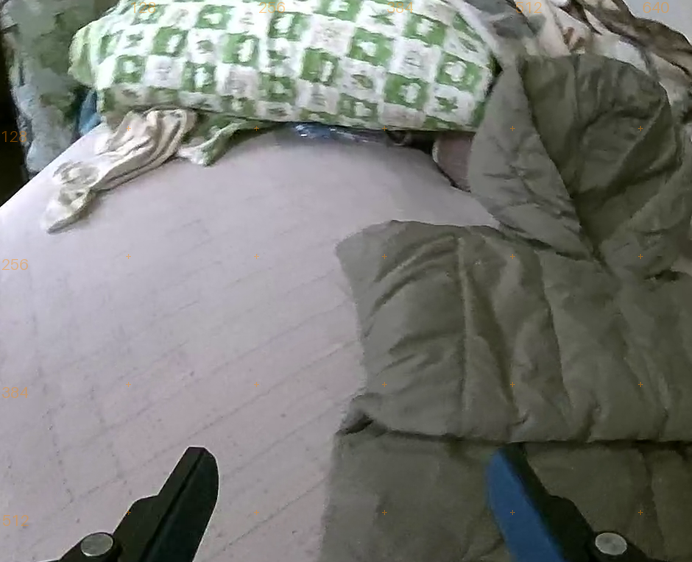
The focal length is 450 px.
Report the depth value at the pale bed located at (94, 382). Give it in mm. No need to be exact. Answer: Approximately 261 millimetres
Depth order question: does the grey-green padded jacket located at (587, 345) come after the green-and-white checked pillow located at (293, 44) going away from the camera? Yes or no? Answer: No
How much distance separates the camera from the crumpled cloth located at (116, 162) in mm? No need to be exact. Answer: Approximately 463 millimetres
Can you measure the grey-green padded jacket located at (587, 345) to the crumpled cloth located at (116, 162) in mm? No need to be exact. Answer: Approximately 501 millimetres
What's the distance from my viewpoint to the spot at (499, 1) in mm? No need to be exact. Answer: Approximately 436 millimetres
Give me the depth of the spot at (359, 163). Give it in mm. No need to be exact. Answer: Approximately 546 millimetres
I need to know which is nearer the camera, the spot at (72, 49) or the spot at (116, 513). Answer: The spot at (116, 513)
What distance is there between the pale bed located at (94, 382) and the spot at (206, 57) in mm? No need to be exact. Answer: Approximately 380 millimetres
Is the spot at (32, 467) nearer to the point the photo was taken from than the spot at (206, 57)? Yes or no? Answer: Yes
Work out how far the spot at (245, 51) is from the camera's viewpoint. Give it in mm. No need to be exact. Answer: Approximately 453 millimetres
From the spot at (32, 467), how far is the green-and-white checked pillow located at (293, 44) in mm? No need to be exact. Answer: Approximately 456 millimetres
